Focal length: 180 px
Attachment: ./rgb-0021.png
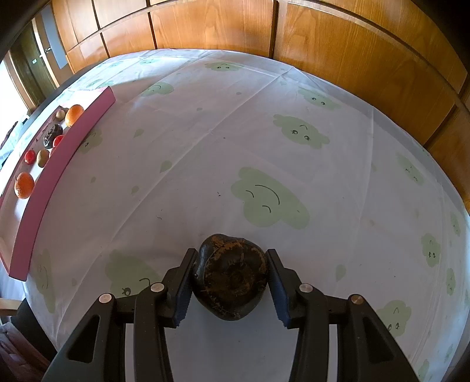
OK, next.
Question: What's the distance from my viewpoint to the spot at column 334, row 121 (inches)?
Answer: Roughly 7.4 inches.

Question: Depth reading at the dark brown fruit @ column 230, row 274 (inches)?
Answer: Somewhere near 3.6 inches.

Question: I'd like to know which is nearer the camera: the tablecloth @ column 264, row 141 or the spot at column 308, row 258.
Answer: The spot at column 308, row 258, it seems.

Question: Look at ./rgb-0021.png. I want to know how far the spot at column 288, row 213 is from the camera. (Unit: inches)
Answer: Somewhere near 5.4 inches.

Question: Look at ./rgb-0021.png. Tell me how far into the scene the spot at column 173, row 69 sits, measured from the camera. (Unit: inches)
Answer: 9.7 inches, roughly.

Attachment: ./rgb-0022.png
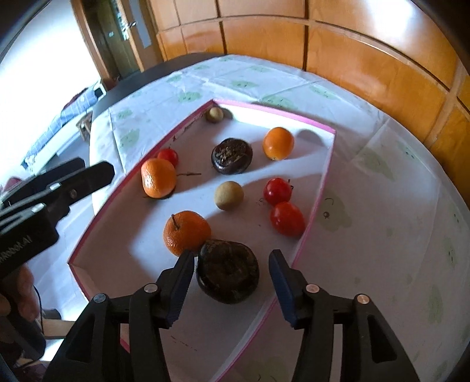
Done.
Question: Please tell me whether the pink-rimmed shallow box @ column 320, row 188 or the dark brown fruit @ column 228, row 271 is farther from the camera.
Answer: Looks like the pink-rimmed shallow box.

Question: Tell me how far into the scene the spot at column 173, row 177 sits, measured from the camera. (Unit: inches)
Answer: Looks like 6.9 inches.

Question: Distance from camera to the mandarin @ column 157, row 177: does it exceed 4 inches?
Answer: yes

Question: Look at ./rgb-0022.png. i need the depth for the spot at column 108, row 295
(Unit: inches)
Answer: Around 5.5 inches.

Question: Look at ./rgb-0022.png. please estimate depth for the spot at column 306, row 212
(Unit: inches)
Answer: The depth is 6.4 inches.

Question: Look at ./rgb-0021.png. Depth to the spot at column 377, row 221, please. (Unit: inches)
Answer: It's 5.2 inches away.

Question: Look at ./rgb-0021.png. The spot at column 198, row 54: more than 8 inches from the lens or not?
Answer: yes

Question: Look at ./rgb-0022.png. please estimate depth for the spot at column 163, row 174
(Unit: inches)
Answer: It's about 6.5 inches away.

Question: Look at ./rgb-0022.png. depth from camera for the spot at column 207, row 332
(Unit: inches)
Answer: Roughly 4.8 inches.

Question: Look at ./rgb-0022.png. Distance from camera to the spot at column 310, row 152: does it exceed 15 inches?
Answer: no

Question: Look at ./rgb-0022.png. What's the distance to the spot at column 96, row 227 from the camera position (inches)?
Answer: About 6.3 inches.

